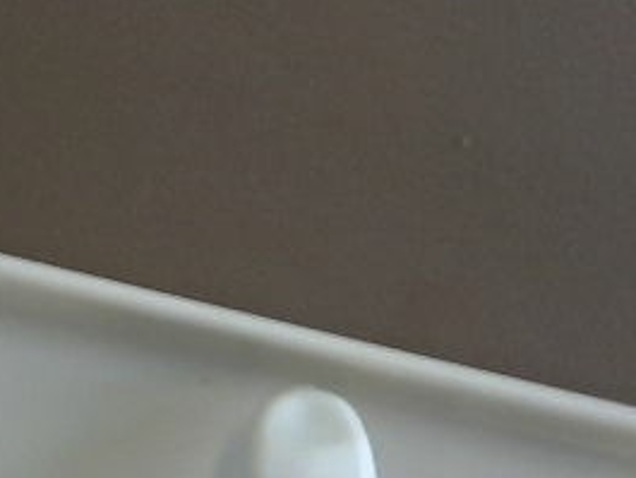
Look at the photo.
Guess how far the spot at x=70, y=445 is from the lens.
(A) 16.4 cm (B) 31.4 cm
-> A
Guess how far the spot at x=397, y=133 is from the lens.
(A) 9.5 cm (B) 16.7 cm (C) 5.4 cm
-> B
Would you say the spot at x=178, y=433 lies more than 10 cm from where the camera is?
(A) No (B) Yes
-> B
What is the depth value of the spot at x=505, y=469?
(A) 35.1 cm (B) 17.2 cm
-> B
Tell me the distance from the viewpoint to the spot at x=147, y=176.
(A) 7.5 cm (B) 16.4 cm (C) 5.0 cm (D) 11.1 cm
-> B
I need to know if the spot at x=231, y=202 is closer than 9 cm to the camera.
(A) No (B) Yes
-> A
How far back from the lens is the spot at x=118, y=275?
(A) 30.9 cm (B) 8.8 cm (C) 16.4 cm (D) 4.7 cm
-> C
